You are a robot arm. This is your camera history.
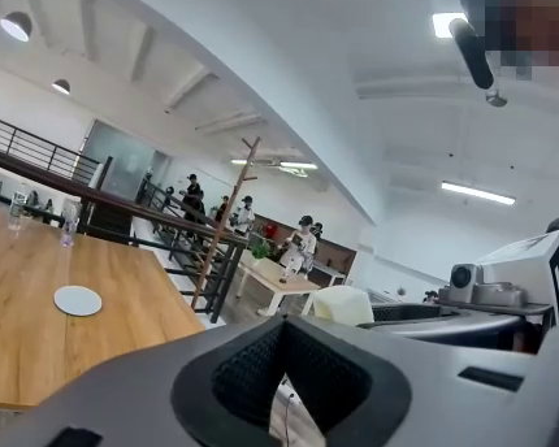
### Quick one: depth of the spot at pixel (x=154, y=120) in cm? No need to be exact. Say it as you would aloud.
four hundred eighty-seven centimetres

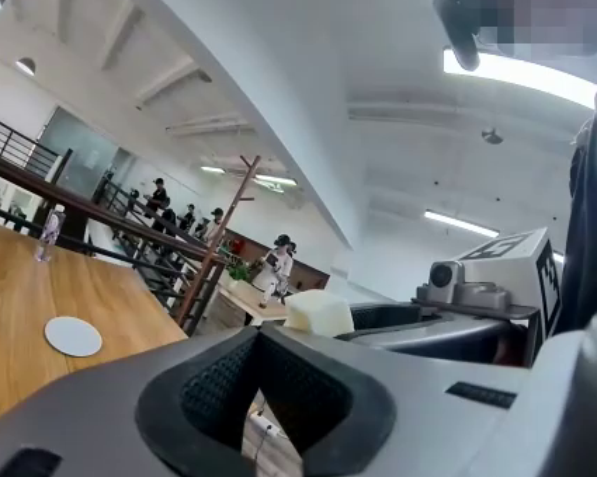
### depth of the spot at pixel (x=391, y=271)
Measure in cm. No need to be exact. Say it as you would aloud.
four hundred twenty-seven centimetres

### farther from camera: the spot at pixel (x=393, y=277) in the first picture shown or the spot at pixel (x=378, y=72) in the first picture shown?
the spot at pixel (x=393, y=277) in the first picture shown

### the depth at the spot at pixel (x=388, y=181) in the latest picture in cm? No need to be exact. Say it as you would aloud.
three hundred eighty centimetres

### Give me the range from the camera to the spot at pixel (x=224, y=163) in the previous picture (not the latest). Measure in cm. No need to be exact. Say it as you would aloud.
six hundred twenty-eight centimetres

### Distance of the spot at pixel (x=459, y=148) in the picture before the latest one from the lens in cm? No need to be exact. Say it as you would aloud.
two hundred twenty-six centimetres

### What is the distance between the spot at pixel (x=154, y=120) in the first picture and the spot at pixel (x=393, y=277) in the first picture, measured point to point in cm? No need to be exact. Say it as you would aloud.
seven hundred fifty-three centimetres

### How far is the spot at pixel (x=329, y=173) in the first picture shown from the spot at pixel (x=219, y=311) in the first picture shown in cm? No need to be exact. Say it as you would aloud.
two hundred three centimetres

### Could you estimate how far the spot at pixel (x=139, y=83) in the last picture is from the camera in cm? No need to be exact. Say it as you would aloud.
three hundred thirty-nine centimetres

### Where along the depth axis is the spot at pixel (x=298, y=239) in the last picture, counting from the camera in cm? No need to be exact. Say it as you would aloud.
five hundred thirteen centimetres

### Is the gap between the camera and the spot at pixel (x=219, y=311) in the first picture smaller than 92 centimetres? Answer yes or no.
no

